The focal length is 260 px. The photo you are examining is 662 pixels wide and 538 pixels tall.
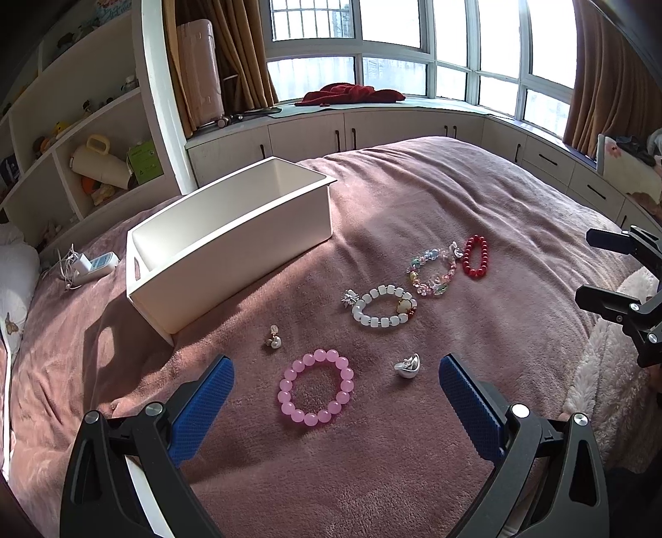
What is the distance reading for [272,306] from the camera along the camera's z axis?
0.965 ft

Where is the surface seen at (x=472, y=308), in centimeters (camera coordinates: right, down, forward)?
(15.7, 2.6, 25.7)

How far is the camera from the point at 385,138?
1122 millimetres

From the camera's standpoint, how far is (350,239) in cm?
36.9

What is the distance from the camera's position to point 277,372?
0.237 metres

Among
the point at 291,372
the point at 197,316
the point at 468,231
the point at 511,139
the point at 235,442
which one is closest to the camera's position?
the point at 235,442

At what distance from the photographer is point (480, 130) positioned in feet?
4.142

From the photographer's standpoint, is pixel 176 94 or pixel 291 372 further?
pixel 176 94

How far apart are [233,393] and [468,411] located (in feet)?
0.693

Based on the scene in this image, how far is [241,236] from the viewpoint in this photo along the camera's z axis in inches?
10.80

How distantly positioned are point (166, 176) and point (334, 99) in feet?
3.225

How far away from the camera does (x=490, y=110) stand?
1.499 metres

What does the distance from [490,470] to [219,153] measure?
3.891 feet

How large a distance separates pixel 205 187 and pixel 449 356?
1.351 ft

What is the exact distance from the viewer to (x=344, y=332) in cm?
26.1

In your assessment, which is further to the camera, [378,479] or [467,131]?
[467,131]

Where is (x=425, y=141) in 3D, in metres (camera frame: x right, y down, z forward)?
(0.283, -0.441, 0.652)

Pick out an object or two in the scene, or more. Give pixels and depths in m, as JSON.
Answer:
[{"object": "white box", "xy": [232, 244], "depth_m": 0.272}, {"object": "small pearl earring", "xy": [273, 339], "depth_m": 0.262}, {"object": "blanket", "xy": [372, 476], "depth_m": 0.148}, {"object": "shiny silver charm", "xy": [408, 364], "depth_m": 0.218}]
